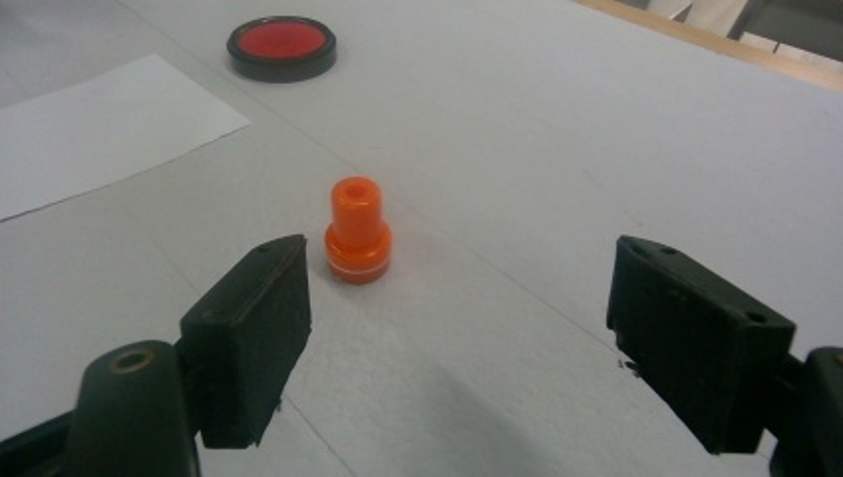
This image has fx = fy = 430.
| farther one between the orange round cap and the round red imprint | round red imprint |
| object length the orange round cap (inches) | 1.6 |
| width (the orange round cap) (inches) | 1.0 |
